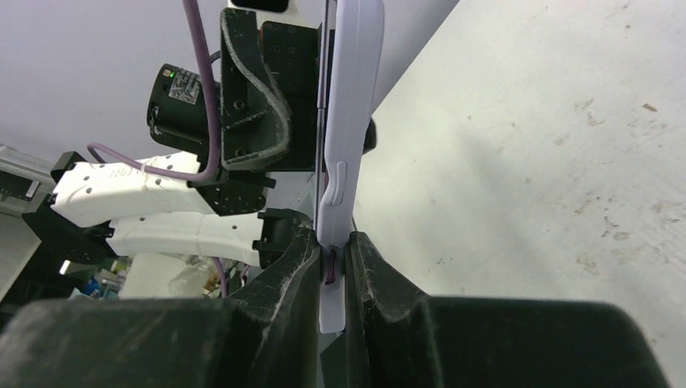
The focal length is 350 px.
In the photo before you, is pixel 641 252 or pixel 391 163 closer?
pixel 641 252

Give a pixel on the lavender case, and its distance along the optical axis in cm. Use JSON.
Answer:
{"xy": [353, 97], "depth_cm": 10.0}

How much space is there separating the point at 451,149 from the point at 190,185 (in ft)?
1.057

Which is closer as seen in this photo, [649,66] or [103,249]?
[649,66]

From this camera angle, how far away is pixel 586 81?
1.124 ft

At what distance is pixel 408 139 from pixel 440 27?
0.217 meters

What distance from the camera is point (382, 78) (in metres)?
0.691

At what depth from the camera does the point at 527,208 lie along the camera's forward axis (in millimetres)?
344

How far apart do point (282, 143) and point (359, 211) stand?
16.95 inches

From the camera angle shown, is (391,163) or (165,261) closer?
(391,163)

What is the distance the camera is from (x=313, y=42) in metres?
0.244

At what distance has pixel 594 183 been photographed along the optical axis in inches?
11.79

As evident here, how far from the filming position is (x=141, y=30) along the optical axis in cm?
56.5

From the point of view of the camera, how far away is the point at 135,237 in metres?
0.443

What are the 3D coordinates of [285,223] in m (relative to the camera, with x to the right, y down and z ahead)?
(-0.075, 0.041, 0.485)

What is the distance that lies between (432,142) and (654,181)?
10.64 inches

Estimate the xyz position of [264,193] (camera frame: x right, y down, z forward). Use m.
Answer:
(-0.076, 0.000, 0.352)

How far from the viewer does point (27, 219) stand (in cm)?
38.2
